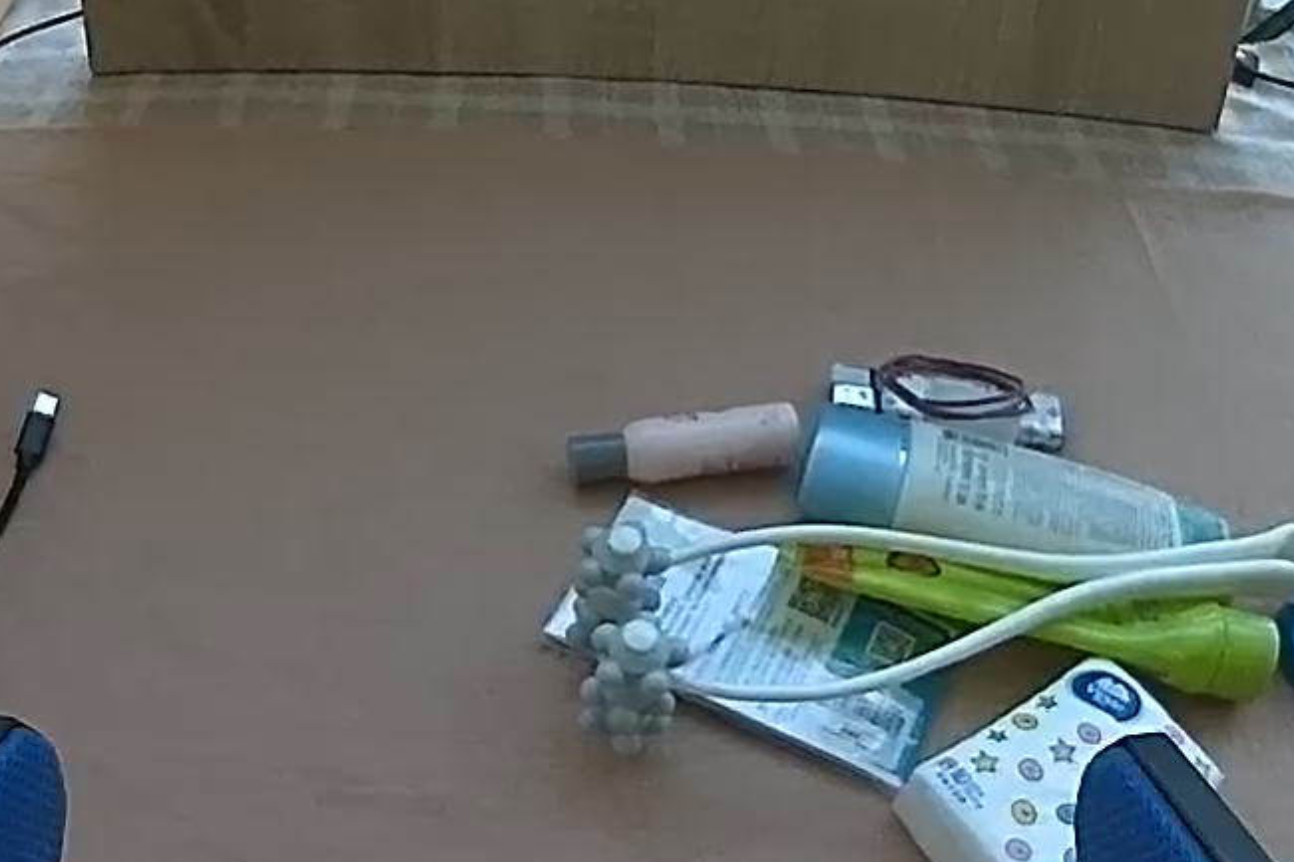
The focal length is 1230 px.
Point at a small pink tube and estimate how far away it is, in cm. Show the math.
Location: (759, 434)
Endpoints: (568, 459), (803, 432)
Apparent size = √((803 - 568)² + (459 - 432)²) = 237 px
Actual size ≈ 7.4 cm
Distance from the camera = focal length × actual size / apparent size = 1230 × 7.4 / 237 = 38.4 cm
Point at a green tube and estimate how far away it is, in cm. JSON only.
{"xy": [1213, 649], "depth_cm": 31.4}
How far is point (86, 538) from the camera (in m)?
0.364
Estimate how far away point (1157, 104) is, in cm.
53.8
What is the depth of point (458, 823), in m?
0.304
